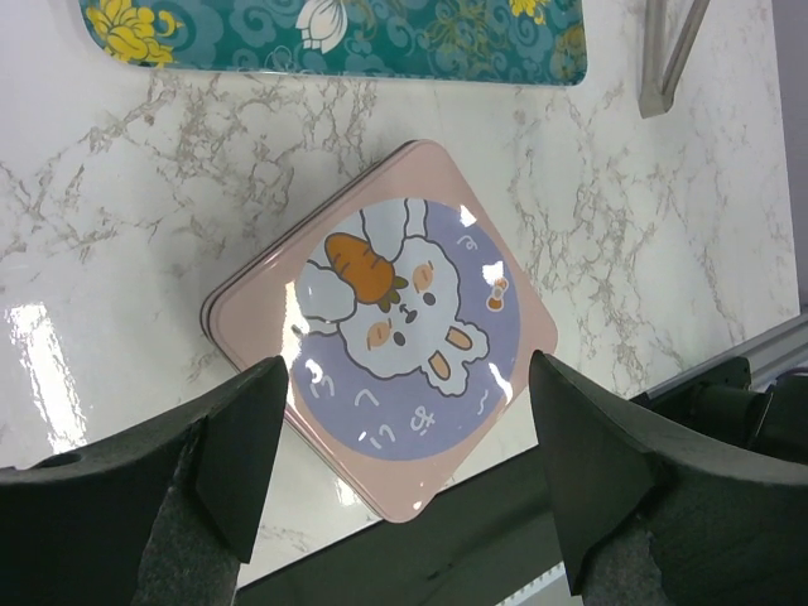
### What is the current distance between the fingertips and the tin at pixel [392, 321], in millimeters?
Around 149 millimeters to the tin at pixel [392, 321].

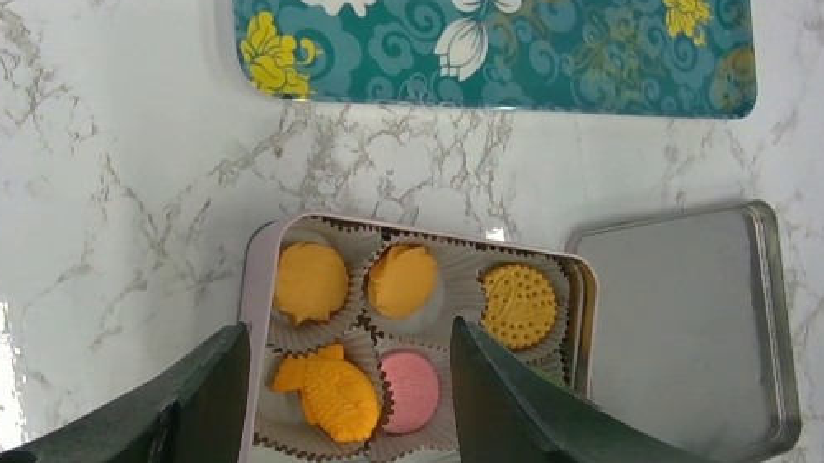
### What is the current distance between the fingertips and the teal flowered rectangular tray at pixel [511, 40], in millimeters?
Around 308 millimeters to the teal flowered rectangular tray at pixel [511, 40].

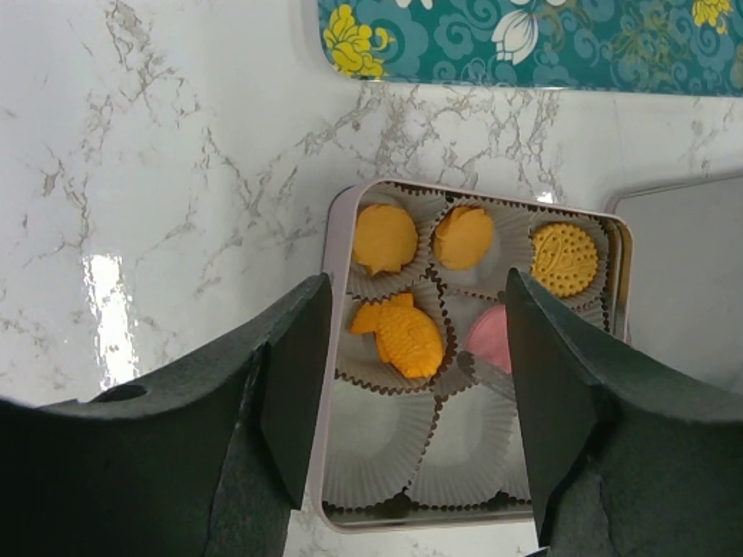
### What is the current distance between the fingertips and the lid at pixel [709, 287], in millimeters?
Around 379 millimeters to the lid at pixel [709, 287].

